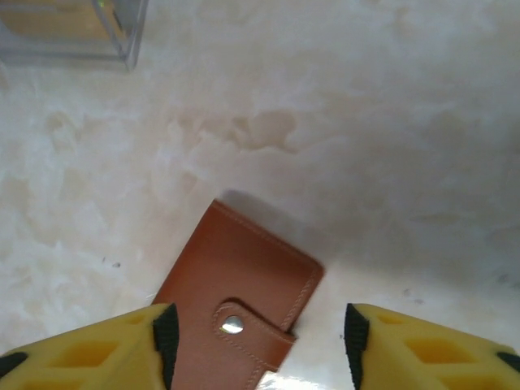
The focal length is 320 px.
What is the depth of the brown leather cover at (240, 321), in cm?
17.7
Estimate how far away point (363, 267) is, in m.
0.184
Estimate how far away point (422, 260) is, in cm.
17.9
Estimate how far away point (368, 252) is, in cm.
18.4
